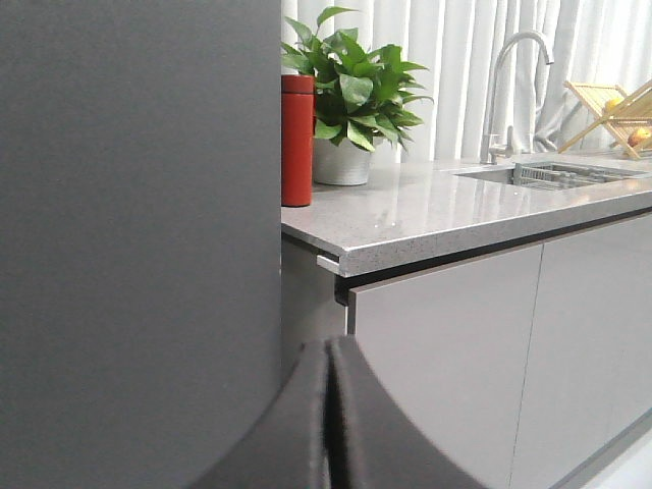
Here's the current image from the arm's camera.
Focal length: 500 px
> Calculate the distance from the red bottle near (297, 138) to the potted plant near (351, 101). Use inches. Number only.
7.5
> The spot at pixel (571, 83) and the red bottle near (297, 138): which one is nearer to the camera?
red bottle near (297, 138)
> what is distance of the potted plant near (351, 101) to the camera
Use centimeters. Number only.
101.8
